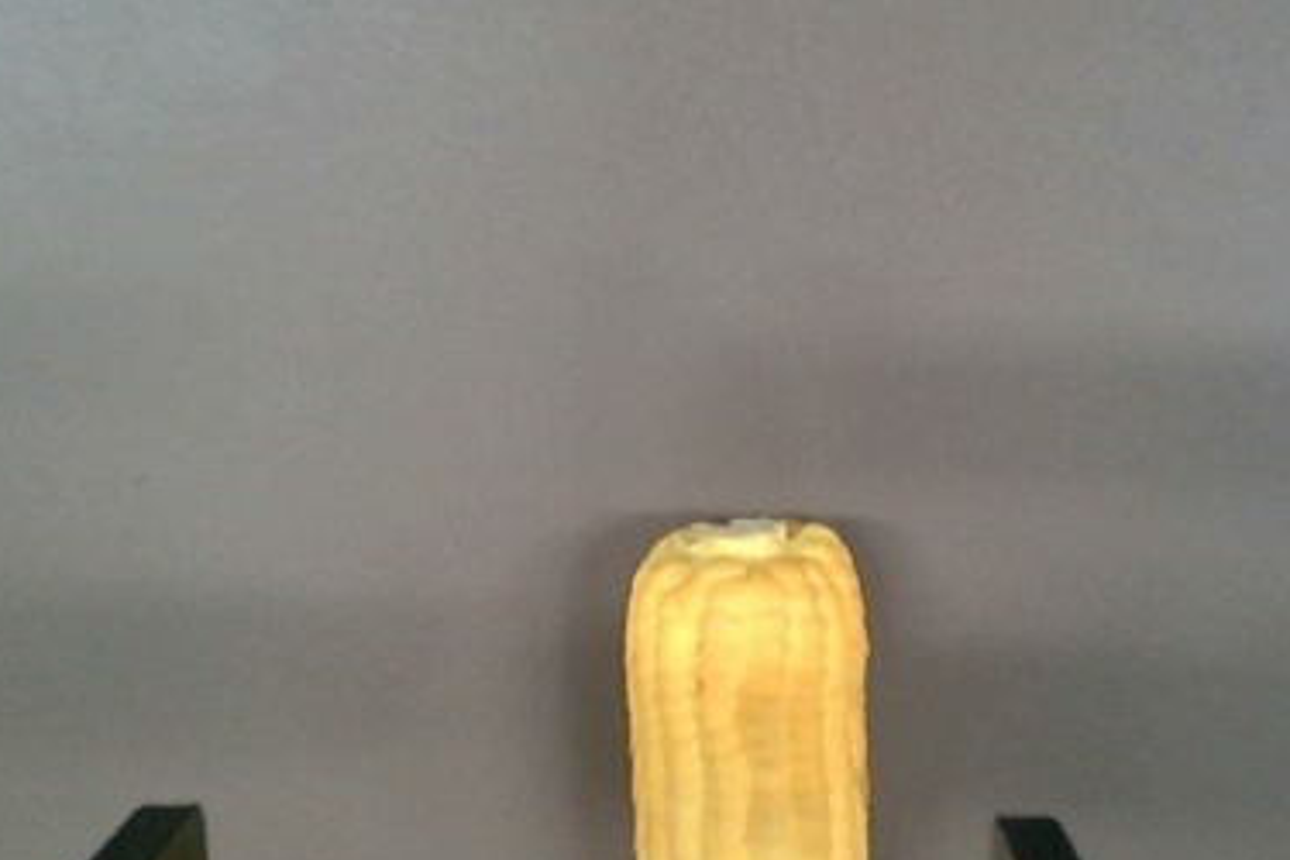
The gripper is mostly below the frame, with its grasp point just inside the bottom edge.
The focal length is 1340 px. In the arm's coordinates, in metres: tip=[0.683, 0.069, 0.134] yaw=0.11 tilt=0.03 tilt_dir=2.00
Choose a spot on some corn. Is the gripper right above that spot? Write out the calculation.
Corn: at (748, 620)
Spot straight below the gripper: (644, 622)
Offset right in the image ~ 0.020 m
Offset up in the image ~ 0.002 m
Image right, in the arm's axes = (cos(yaw), sin(yaw)) = (cos(0.11), sin(0.11)) = (0.994, 0.110)
Image up, in the arm's axes = (-sin(yaw), cos(yaw)) = (-0.110, 0.994)
Move = offset right * image right + offset up * image up = 0.020 * (0.994, 0.110) + 0.002 * (-0.110, 0.994) = (0.020, 0.004) m
Goal = tip + move = (0.683, 0.069) + (0.020, 0.004) = (0.703, 0.073) m
Distance to move = sqrt(0.020**2 + 0.004**2) = 0.02040 m
Lined up (within 0.02 m)? 0.02040 >= 0.02, so no
